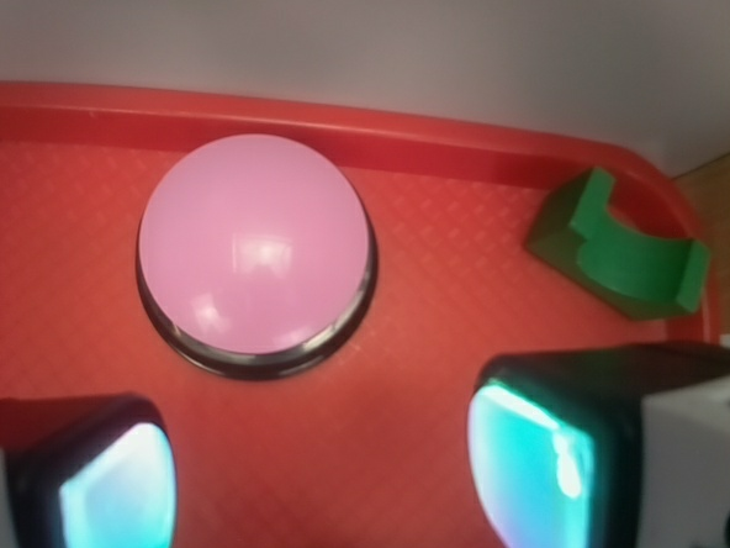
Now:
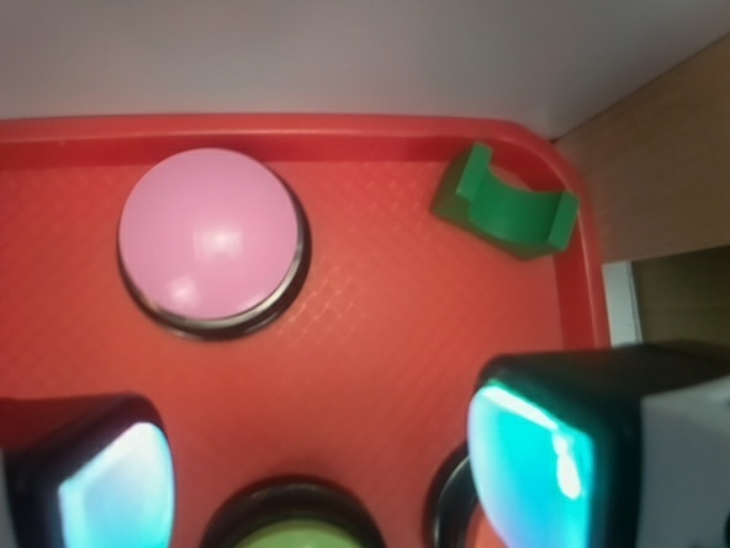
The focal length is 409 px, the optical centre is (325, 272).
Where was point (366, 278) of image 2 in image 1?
[439, 321]
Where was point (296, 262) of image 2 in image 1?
[360, 292]
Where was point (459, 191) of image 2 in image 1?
[573, 225]
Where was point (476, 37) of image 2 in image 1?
[624, 30]
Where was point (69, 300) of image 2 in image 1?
[71, 304]
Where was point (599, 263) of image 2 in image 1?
[718, 333]
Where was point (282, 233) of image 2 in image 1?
[348, 252]
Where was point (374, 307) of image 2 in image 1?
[445, 360]
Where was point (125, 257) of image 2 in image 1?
[142, 258]
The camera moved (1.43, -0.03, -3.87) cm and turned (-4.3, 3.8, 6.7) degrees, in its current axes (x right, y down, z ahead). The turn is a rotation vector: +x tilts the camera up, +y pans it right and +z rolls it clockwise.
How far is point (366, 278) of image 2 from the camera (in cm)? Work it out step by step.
Match in image 1: (439, 321)
Lens distortion: small
Without the rotation = (439, 321) rotated by (4.3, -3.8, -6.7) degrees = (413, 278)
Disparity in x = 413 − 366 = 47 px
Pixels from centre = 413 − 325 = 88 px
Depth = (focal length × move right − pixels from centre × move ahead) ÷ disparity = (409 × 1.43 − 88 × (-3.87)) ÷ 47 = (584.87 − (-340.56)) ÷ 47 = 925.43 ÷ 47 = 19.7 cm
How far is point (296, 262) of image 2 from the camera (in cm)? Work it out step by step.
Match in image 1: (360, 292)
Lens distortion: small
Without the rotation = (360, 292) rotated by (4.3, -3.8, -6.7) degrees = (333, 259)
Disparity in x = 333 − 296 = 37 px
Pixels from centre = 333 − 325 = 8 px
Depth = (focal length × move right − pixels from centre × move ahead) ÷ disparity = (409 × 1.43 − 8 × (-3.87)) ÷ 37 = (584.87 − (-30.96)) ÷ 37 = 615.83 ÷ 37 = 16.6 cm
